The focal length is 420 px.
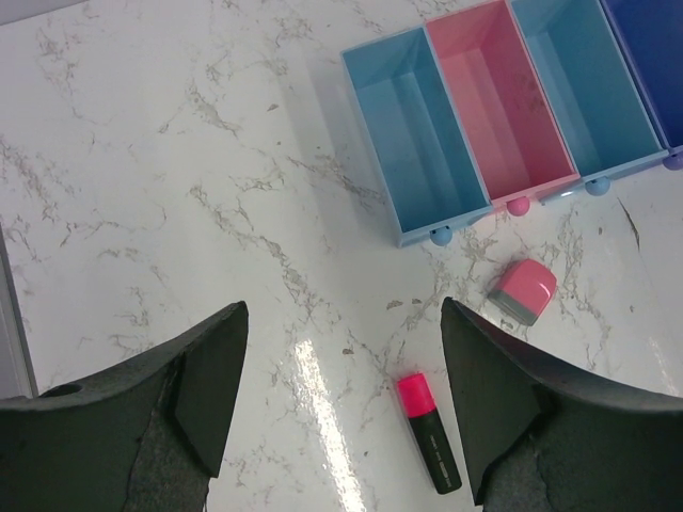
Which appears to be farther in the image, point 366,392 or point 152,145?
point 152,145

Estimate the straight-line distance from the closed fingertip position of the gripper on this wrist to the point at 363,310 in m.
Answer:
0.248

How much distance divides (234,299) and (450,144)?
245mm

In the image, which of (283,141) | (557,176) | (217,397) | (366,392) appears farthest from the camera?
(283,141)

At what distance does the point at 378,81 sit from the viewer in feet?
1.355

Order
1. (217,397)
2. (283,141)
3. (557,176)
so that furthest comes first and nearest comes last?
1. (283,141)
2. (557,176)
3. (217,397)

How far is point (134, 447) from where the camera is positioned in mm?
71

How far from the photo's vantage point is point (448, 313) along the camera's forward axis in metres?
0.140

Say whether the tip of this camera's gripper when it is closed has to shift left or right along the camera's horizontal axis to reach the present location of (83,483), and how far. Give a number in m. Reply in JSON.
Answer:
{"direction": "left", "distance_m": 0.037}

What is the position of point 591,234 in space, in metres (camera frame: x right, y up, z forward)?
(0.235, 0.023, 0.400)

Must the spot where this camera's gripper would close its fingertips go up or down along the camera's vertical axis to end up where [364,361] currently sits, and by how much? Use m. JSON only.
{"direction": "down", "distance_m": 0.078}

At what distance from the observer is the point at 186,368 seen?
0.302 feet

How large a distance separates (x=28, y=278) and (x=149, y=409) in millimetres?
425

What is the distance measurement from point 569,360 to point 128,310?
419 mm

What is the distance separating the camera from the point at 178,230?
0.405 meters

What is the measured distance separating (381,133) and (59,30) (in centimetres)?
35.1

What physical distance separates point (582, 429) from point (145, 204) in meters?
0.425

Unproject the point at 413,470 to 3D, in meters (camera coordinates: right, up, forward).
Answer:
(0.060, -0.195, 0.379)

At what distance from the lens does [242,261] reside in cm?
40.1

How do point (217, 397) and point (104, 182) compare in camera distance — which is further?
point (104, 182)

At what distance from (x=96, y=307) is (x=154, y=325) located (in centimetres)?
5.9

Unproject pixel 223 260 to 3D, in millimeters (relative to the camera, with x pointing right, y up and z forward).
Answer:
(-119, -3, 401)

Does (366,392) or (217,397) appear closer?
(217,397)

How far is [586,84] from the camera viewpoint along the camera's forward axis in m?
0.390

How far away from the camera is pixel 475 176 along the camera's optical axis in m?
0.335

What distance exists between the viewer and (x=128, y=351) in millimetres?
393

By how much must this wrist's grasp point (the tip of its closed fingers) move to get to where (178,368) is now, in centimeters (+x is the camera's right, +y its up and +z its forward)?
(-3.4, -0.5, -6.0)
